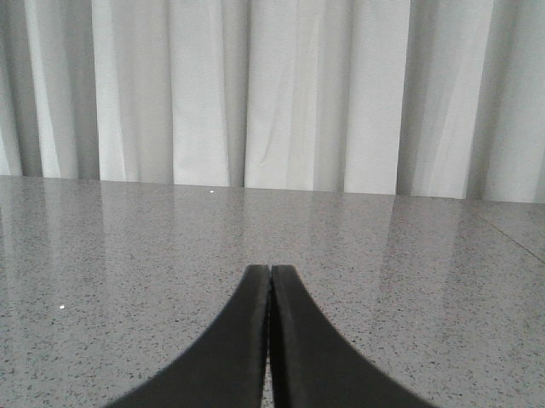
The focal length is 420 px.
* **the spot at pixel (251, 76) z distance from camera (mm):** 704
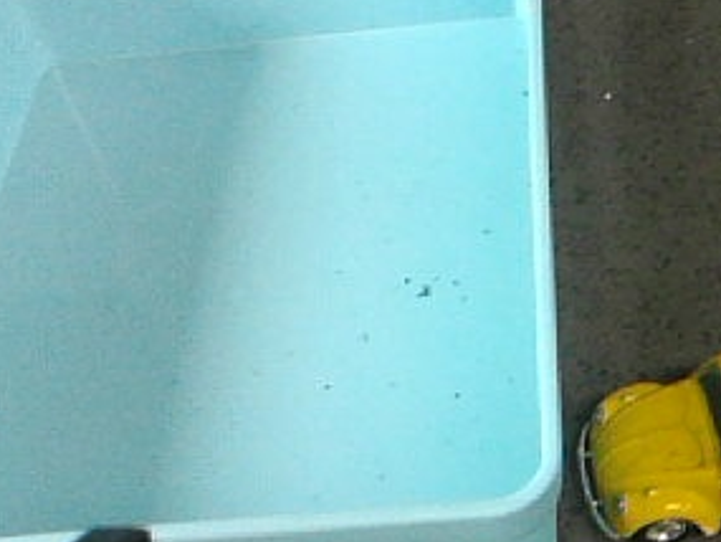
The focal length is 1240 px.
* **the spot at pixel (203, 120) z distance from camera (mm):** 531
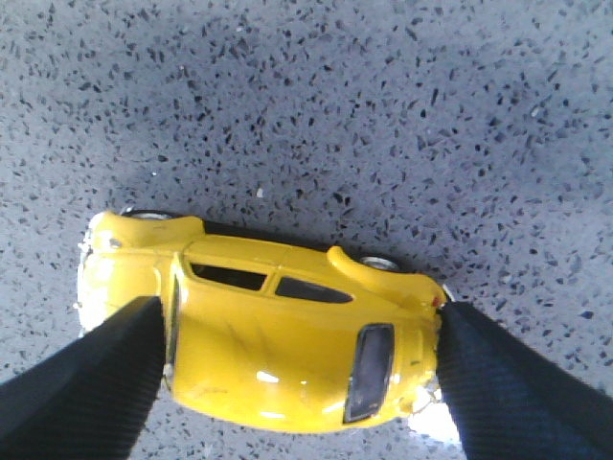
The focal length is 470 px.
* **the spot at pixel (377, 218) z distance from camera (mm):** 142
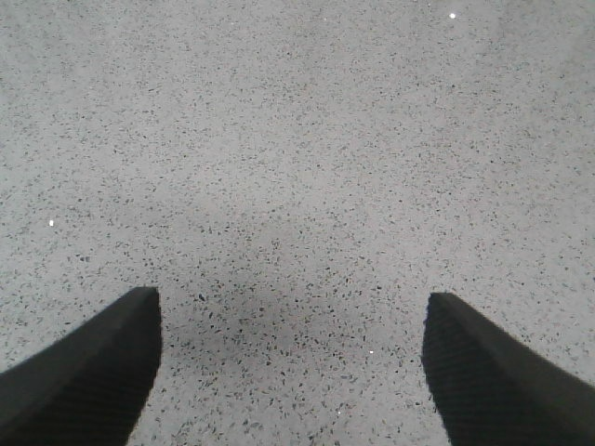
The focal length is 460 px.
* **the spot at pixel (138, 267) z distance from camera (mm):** 307
